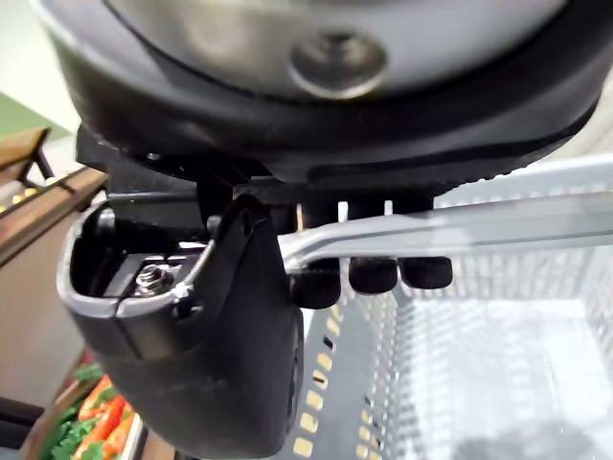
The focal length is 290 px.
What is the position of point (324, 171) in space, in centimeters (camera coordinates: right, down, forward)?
(0.3, -1.4, 6.5)

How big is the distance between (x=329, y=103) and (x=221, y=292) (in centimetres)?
4.2

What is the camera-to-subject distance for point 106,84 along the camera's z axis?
46 mm

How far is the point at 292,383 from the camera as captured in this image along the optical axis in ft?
0.325

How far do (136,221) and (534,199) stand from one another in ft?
0.329

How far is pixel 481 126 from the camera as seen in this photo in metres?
0.051

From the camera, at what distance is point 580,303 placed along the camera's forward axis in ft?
1.043

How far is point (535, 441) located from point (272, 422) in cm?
31.6

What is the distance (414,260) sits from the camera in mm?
118

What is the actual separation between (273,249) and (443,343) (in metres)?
0.310

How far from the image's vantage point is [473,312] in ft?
1.091

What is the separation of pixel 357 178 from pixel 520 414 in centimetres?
33.8

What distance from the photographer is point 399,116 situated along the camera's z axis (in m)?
0.050

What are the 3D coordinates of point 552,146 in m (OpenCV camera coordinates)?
(0.052, -0.019, 0.062)

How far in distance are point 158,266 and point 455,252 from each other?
0.078 m

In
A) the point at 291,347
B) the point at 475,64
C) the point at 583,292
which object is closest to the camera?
the point at 475,64

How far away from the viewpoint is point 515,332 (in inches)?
12.27

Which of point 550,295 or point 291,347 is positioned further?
point 550,295

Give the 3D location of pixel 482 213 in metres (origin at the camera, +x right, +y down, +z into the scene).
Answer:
(0.046, -0.006, 0.078)

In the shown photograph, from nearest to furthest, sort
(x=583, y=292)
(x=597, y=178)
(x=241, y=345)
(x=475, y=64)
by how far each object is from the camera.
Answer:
1. (x=475, y=64)
2. (x=241, y=345)
3. (x=597, y=178)
4. (x=583, y=292)

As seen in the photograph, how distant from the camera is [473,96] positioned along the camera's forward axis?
0.048 meters

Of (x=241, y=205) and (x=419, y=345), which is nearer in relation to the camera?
(x=241, y=205)
